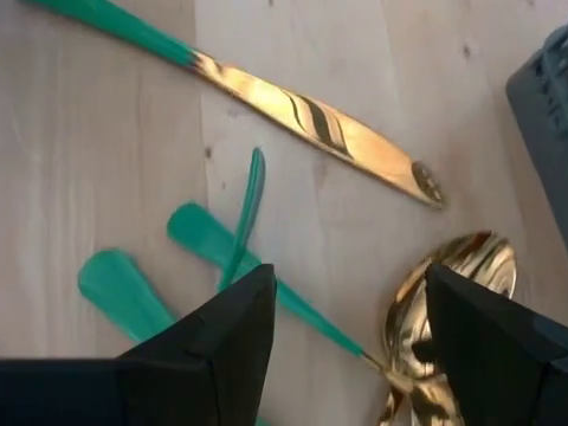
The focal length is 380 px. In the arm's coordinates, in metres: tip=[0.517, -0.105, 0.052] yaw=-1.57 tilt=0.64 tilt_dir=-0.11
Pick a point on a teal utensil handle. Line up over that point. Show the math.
Teal utensil handle: at (197, 231)
Where the gripper would land: (325, 294)
Offset right in the image ≈ -0.054 m
Offset up in the image ≈ 0.024 m
Image right, in the arm's axes = (cos(yaw), sin(yaw)) = (cos(-1.57), sin(-1.57)) = (0.001, -1.000)
Image up, in the arm's axes = (-sin(yaw), cos(yaw)) = (1.000, 0.001)
Move = offset right · image right + offset up · image up = -0.054 · (0.001, -1.000) + 0.024 · (1.000, 0.001) = (0.024, 0.054) m
Target = tip + move = (0.517, -0.105) + (0.024, 0.054) = (0.541, -0.051) m
Distance to move = √(0.024² + 0.054²) = 0.059 m
Already lined up (within 0.02 m)? 0.059 ≥ 0.02, so no
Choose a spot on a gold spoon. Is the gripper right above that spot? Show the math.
Gold spoon: at (478, 253)
Where the gripper would land: (325, 294)
Offset right in the image ≈ 0.053 m
Offset up in the image ≈ 0.012 m
Image right, in the arm's axes = (cos(yaw), sin(yaw)) = (cos(-1.57), sin(-1.57)) = (0.001, -1.000)
Image up, in the arm's axes = (-sin(yaw), cos(yaw)) = (1.000, 0.001)
Move = offset right · image right + offset up · image up = 0.053 · (0.001, -1.000) + 0.012 · (1.000, 0.001) = (0.012, -0.053) m
Target = tip + move = (0.517, -0.105) + (0.012, -0.053) = (0.529, -0.158) m
Distance to move = √(0.012² + (-0.053)²) = 0.054 m
Lined up (within 0.02 m)? 0.054 ≥ 0.02, so no
